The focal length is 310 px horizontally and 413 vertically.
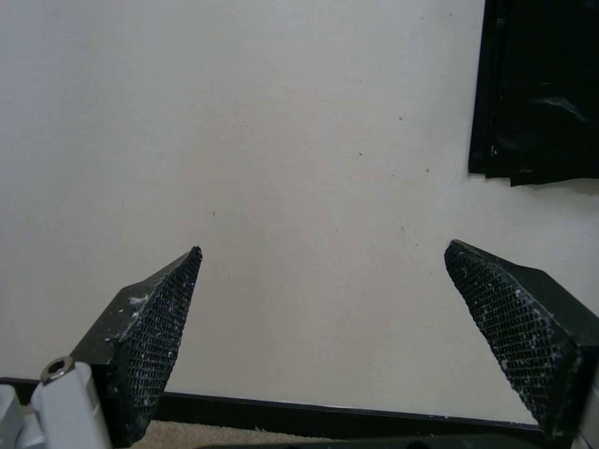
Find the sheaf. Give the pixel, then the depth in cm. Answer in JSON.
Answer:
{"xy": [536, 93], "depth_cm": 42.9}

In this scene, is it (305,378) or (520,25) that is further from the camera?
(305,378)

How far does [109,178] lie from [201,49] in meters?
0.259

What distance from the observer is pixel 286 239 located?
54.9cm

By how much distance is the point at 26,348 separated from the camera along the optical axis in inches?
26.98

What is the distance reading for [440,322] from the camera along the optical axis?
0.539 meters

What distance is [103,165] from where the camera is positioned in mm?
571

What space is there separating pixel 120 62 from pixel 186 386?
0.488 meters

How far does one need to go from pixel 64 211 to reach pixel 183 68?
33.6 centimetres

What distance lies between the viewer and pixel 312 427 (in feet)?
2.010

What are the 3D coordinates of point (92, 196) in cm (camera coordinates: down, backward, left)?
(-4.6, -58.8, 39.9)

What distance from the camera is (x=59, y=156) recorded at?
579 millimetres

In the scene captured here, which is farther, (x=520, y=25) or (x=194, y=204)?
(x=194, y=204)

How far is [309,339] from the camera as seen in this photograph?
0.582 metres

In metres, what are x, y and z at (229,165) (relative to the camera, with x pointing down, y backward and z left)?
(-0.083, -0.537, 0.119)

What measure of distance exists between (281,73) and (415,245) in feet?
1.016

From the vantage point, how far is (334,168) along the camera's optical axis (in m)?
0.511
